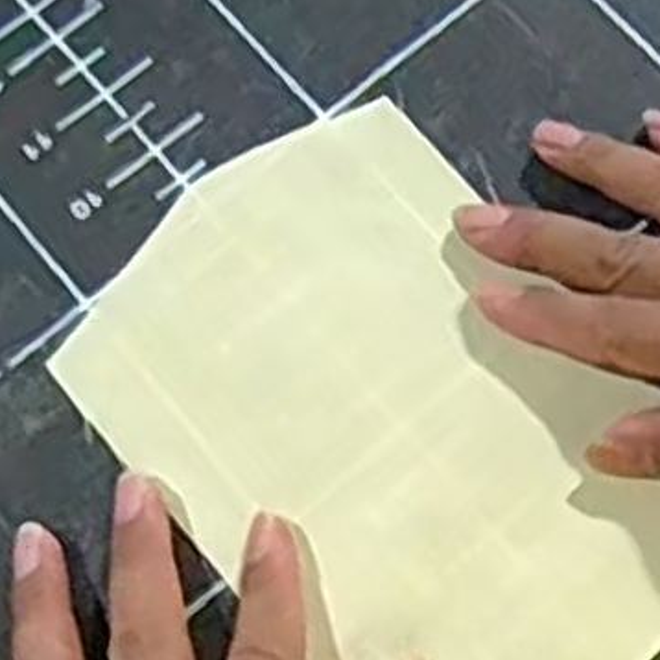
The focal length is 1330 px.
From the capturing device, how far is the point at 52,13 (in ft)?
1.549

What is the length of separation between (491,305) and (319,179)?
0.240ft

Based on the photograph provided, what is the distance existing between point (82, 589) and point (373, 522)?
0.295ft

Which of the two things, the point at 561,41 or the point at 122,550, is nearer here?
the point at 122,550

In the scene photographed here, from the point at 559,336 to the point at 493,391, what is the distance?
0.029 metres

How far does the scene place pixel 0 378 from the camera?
43.3 centimetres

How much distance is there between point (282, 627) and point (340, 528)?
0.040m

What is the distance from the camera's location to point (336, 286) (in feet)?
1.415

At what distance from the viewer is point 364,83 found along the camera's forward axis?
1.486ft

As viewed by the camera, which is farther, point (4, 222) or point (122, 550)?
point (4, 222)

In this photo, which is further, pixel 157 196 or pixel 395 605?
pixel 157 196

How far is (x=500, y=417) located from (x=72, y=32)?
0.659 feet

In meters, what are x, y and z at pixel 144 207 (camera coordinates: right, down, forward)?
(-0.061, -0.041, 0.448)

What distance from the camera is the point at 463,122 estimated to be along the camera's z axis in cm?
44.6

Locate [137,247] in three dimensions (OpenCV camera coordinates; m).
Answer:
(-0.063, -0.027, 0.444)

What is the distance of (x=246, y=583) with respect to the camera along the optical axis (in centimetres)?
39.5

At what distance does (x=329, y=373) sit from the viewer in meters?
0.424

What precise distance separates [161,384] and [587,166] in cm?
15.3

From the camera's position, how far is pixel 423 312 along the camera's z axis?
16.78 inches

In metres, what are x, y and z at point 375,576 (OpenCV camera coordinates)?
(0.014, 0.075, 0.403)

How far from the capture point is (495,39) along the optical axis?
1.499 ft
